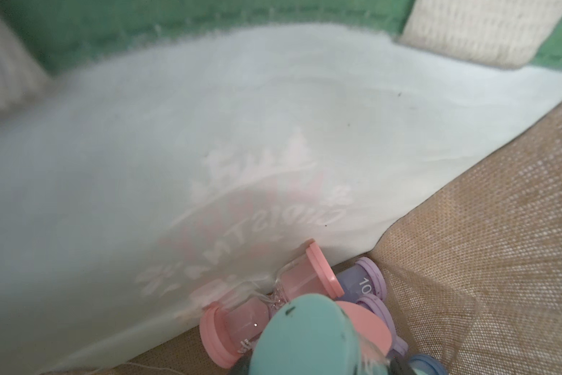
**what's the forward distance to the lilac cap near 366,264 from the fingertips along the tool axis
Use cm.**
11.6

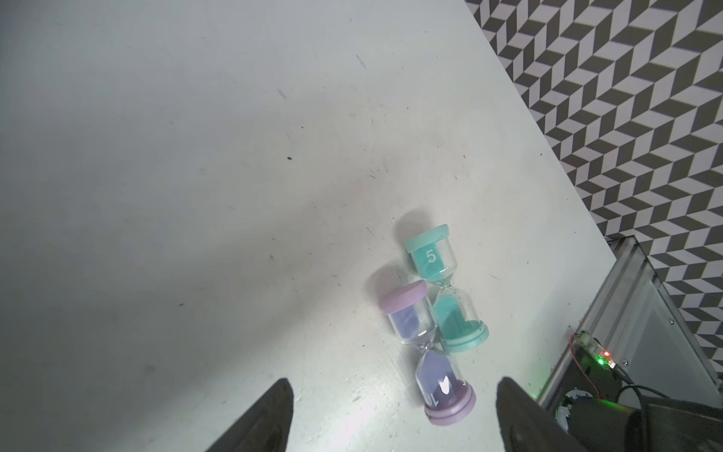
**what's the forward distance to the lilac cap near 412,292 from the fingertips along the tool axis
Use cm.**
10.3

